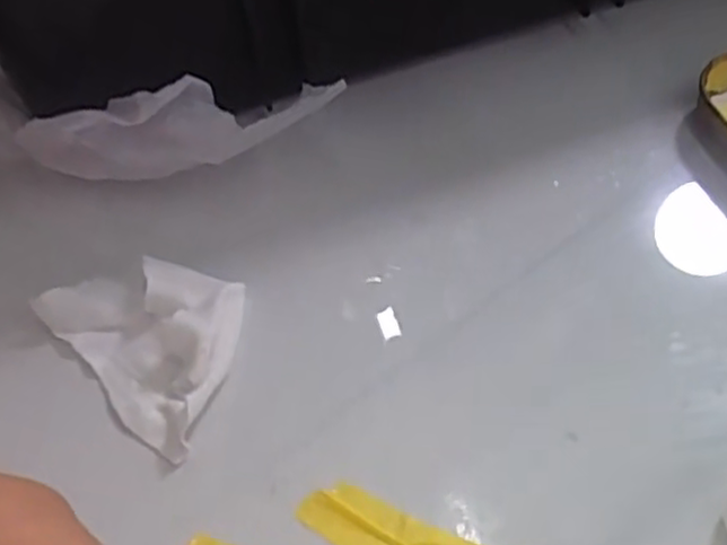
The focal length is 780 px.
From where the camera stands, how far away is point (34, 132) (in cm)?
25.2

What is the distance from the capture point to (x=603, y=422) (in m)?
0.21

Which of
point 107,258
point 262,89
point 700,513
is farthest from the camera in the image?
point 262,89

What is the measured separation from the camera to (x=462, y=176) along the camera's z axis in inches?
10.54

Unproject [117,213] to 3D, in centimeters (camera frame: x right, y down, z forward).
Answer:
(-7.9, -1.9, 26.4)

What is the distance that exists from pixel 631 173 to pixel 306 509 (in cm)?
15.4

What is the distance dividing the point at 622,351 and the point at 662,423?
24 mm

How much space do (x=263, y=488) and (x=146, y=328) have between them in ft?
0.20

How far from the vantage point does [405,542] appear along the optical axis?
191 mm

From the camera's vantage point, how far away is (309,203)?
0.859 ft

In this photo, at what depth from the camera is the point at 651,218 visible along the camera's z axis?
9.69 inches

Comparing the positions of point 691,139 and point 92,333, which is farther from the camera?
point 691,139

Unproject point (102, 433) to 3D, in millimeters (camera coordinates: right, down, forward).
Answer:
(-70, 44, 219)

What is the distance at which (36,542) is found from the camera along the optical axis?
5.54 inches

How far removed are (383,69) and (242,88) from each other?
5.2 centimetres

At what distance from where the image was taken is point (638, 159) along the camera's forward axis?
0.866 feet

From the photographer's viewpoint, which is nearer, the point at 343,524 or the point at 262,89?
the point at 343,524

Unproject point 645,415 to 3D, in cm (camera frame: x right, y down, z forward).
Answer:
(7.7, 3.9, 20.8)

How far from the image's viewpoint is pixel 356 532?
0.19 meters

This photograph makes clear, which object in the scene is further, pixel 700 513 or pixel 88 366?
pixel 88 366

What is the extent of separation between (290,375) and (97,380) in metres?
0.05

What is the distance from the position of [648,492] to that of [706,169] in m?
0.12

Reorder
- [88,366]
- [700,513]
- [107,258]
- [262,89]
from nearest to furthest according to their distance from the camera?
[700,513] < [88,366] < [107,258] < [262,89]
